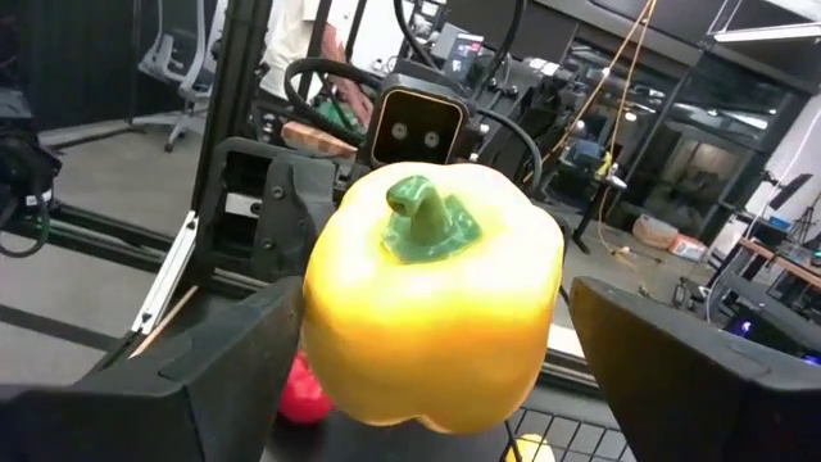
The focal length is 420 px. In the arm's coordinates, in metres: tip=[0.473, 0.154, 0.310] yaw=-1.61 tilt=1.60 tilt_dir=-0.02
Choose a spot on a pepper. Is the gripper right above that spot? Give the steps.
Pepper: pixel (432, 291)
Where the gripper would land: (448, 298)
Gap right in the image ≈ -0.007 m
Gap up in the image ≈ -0.009 m
Image right, in the arm's axes = (cos(yaw), sin(yaw)) = (cos(-1.61), sin(-1.61)) = (-0.039, -0.999)
Image up, in the arm's axes = (-sin(yaw), cos(yaw)) = (0.999, -0.039)
Move = gap right × image right + gap up × image up = -0.007 × (-0.039, -0.999) + (-0.009) × (0.999, -0.039) = (-0.009, 0.007) m
Target = tip + move = (0.473, 0.154) + (-0.009, 0.007) = (0.464, 0.161) m
Length of the move = √((-0.009)² + 0.007²) = 0.011 m
Lined up (within 0.02 m)? 0.011 < 0.02, so yes
